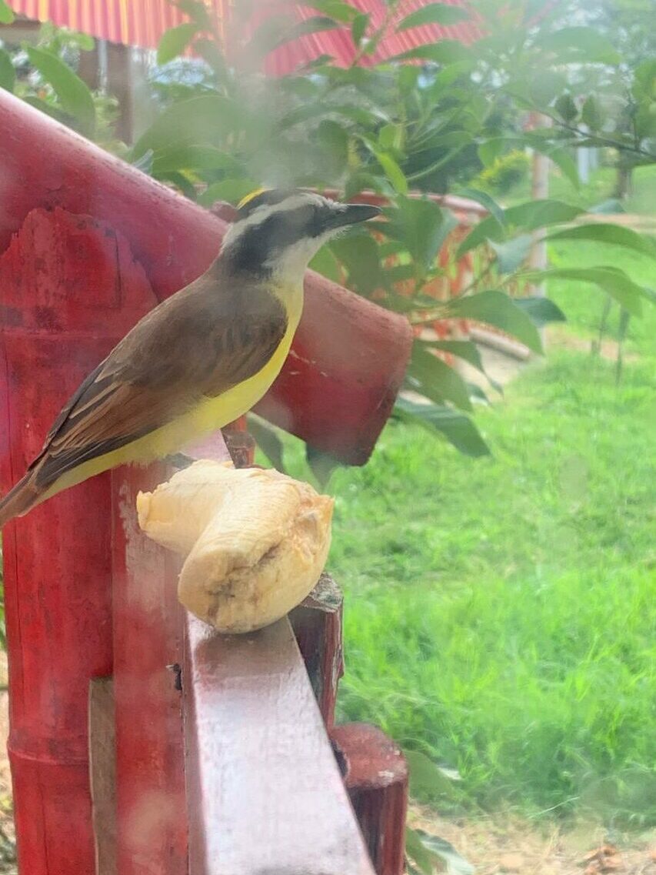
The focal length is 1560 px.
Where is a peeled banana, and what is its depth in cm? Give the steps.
Position in the image: (240, 541)
Endpoints: (140, 493), (317, 579)
Span in the image = √((317 - 140)² + (579 - 493)²) = 197 px
Real span ≈ 7.4 cm
Depth = focal length · real span / span in the image = 1560 · 7.4 / 197 = 58.6 cm
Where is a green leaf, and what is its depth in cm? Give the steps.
Position in the image: (191, 123)
Endpoints: (132, 147), (239, 108)
Span in the image = √((239 - 132)² + (147 - 108)²) = 114 px
Real span ≈ 6.8 cm
Depth = focal length · real span / span in the image = 1560 · 6.8 / 114 = 93.1 cm
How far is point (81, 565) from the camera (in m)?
0.755
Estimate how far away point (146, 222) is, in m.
0.749
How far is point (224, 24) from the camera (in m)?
0.994
